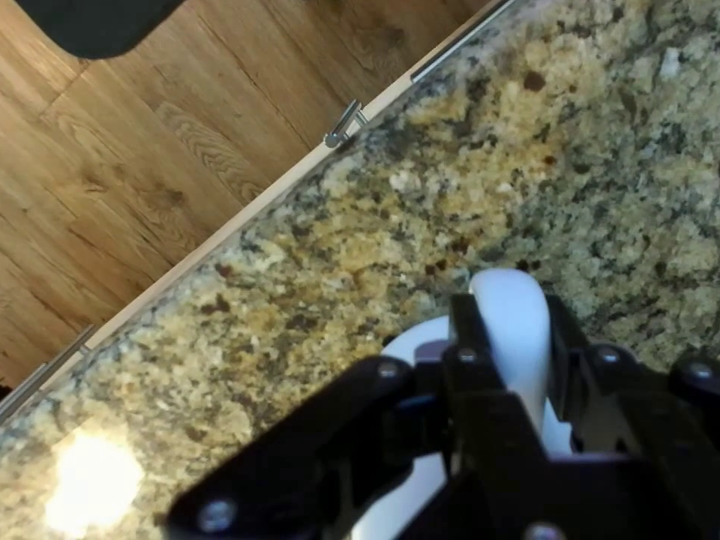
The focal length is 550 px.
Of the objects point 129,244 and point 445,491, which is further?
point 129,244

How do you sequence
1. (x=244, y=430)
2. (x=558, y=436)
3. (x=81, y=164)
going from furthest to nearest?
(x=81, y=164)
(x=244, y=430)
(x=558, y=436)

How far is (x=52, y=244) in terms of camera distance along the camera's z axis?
1.18 m

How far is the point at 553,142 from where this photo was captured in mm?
201

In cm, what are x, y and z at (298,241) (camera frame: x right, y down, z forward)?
(-2.4, -1.2, 22.5)

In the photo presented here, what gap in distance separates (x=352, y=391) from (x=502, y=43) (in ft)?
0.46

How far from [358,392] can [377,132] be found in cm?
12.3

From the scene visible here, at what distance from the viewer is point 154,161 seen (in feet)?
3.57

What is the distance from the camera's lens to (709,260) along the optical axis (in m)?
0.21

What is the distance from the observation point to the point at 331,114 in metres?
1.02

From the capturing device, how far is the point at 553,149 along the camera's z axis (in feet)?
0.66

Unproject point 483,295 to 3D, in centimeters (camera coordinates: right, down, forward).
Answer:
(3.6, 0.7, 15.8)

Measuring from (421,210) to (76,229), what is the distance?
3.664 feet

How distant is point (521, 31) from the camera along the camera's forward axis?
18.8 centimetres

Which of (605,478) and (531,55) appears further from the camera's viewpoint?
(531,55)

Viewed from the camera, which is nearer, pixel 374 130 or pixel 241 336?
pixel 374 130

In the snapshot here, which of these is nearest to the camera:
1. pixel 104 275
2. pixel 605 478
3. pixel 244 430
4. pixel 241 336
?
pixel 605 478

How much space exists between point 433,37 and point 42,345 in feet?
3.48

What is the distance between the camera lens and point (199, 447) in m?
0.27

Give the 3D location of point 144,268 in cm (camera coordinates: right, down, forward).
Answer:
(-44.6, -0.2, 118.6)

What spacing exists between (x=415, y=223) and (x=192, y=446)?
0.15 m

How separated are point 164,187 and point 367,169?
3.223ft

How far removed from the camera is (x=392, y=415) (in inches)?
4.52
